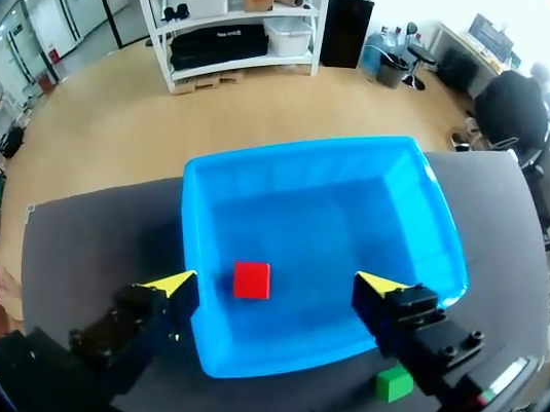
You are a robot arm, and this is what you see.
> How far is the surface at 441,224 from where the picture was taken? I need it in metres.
0.159
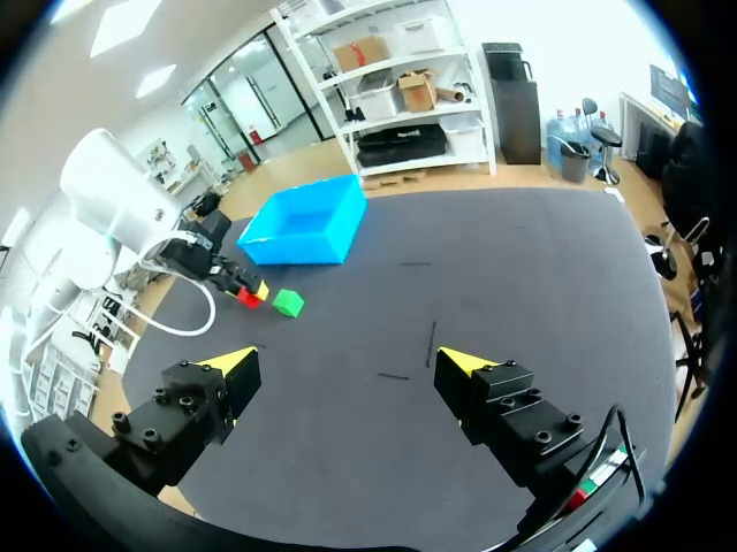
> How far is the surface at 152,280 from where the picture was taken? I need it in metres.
2.762
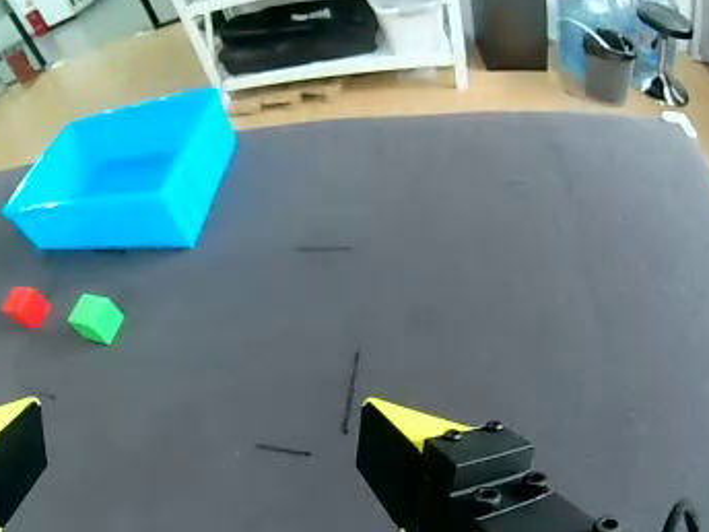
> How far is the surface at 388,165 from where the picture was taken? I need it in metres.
0.406
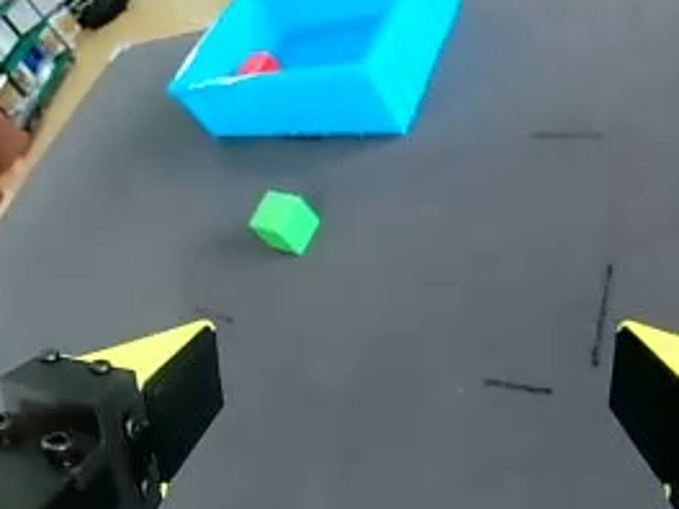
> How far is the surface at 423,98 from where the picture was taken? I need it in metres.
0.400
